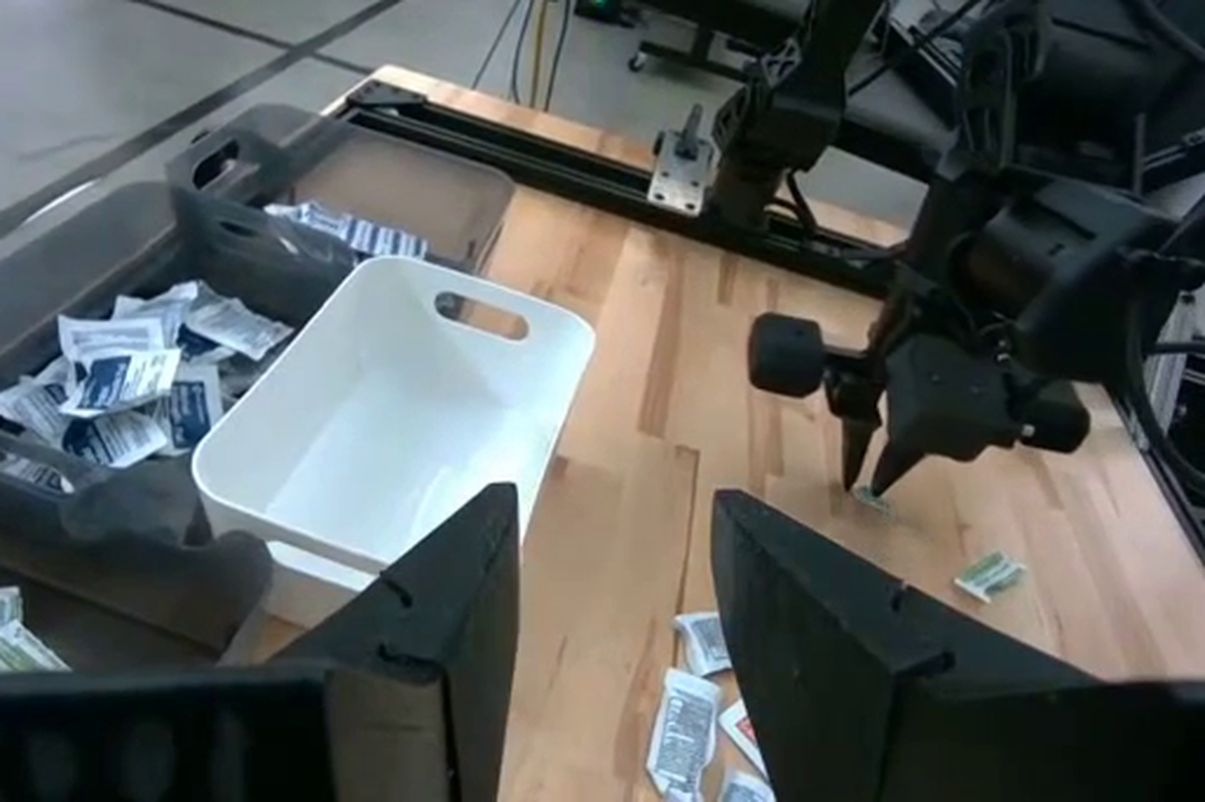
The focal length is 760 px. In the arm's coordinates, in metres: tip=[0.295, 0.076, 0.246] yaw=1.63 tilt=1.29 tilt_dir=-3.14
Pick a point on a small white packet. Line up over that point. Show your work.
Small white packet: at (681, 751)
Where the gripper would land: below the image
Gap right in the image ≈ 0.094 m
Gap up in the image ≈ 0.099 m
Image right, in the arm's axes = (cos(yaw), sin(yaw)) = (cos(1.63), sin(1.63)) = (-0.059, 0.998)
Image up, in the arm's axes = (-sin(yaw), cos(yaw)) = (-0.998, -0.059)
Move = gap right * image right + gap up * image up = 0.094 * (-0.059, 0.998) + 0.099 * (-0.998, -0.059) = (-0.104, 0.088) m
Goal = tip + move = (0.295, 0.076) + (-0.104, 0.088) = (0.191, 0.164) m
Length of the move = sqrt((-0.104)^2 + 0.088^2) = 0.136 m
Already lined up (within 0.02 m)? 0.136 >= 0.02, so no
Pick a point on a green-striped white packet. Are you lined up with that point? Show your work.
Green-striped white packet: at (995, 575)
Where the gripper would land: below the image
Gap right in the image ≈ 0.310 m
Gap up in the image ≈ 0.230 m
Image right, in the arm's axes = (cos(yaw), sin(yaw)) = (cos(1.63), sin(1.63)) = (-0.059, 0.998)
Image up, in the arm's axes = (-sin(yaw), cos(yaw)) = (-0.998, -0.059)
Move = gap right * image right + gap up * image up = 0.310 * (-0.059, 0.998) + 0.230 * (-0.998, -0.059) = (-0.248, 0.296) m
Goal = tip + move = (0.295, 0.076) + (-0.248, 0.296) = (0.047, 0.372) m
Length of the move = sqrt((-0.248)^2 + 0.296^2) = 0.386 m
Lined up (within 0.02 m)? 0.386 >= 0.02, so no
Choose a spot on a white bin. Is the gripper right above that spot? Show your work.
White bin: at (404, 411)
Where the gripper would land: below the image
Gap right in the image ≈ -0.060 m
Gap up in the image ≈ 0.279 m
Image right, in the arm's axes = (cos(yaw), sin(yaw)) = (cos(1.63), sin(1.63)) = (-0.059, 0.998)
Image up, in the arm's axes = (-sin(yaw), cos(yaw)) = (-0.998, -0.059)
Move = gap right * image right + gap up * image up = -0.060 * (-0.059, 0.998) + 0.279 * (-0.998, -0.059) = (-0.275, -0.076) m
Goal = tip + move = (0.295, 0.076) + (-0.275, -0.076) = (0.020, 0.000) m
Length of the move = sqrt((-0.275)^2 + (-0.076)^2) = 0.285 m
Lined up (within 0.02 m)? 0.285 >= 0.02, so no
